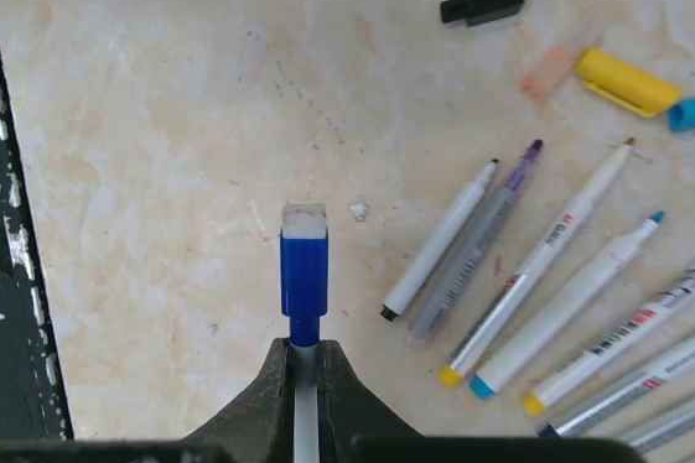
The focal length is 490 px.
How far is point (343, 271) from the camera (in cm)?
22.8
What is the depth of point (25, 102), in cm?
24.1
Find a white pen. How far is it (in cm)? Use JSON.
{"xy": [481, 334], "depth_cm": 21.4}
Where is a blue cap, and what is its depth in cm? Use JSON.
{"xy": [690, 114], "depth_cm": 19.6}
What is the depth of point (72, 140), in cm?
23.9
